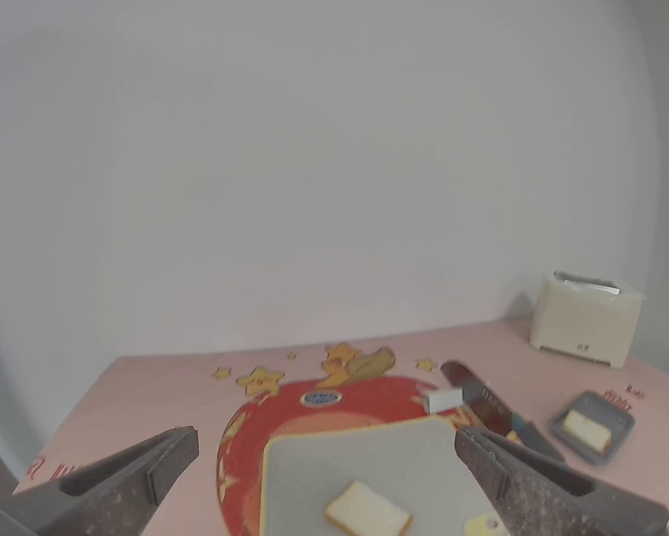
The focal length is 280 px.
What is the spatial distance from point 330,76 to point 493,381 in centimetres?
64.5

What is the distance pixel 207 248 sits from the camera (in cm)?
50.8

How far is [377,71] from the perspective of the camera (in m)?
0.506

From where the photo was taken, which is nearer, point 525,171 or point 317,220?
point 317,220

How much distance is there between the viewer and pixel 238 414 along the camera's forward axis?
1.214 feet

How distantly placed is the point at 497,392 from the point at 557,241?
563 millimetres

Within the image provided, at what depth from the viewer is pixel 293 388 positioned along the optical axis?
1.446 ft

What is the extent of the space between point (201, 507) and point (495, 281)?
2.492ft

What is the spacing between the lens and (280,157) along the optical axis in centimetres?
50.5

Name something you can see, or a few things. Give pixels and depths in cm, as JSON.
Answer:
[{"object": "board", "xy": [323, 437], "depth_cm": 33.1}]

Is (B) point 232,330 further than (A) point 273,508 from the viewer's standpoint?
Yes

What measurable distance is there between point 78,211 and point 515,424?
31.88 inches

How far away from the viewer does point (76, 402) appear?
1.601ft

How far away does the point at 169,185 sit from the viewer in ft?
1.535

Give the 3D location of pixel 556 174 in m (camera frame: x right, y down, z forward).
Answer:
(0.623, -0.277, 0.654)

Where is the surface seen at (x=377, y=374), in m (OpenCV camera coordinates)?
(0.079, 0.191, 0.481)

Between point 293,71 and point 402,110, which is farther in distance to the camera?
point 402,110

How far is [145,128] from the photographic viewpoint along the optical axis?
0.434 m
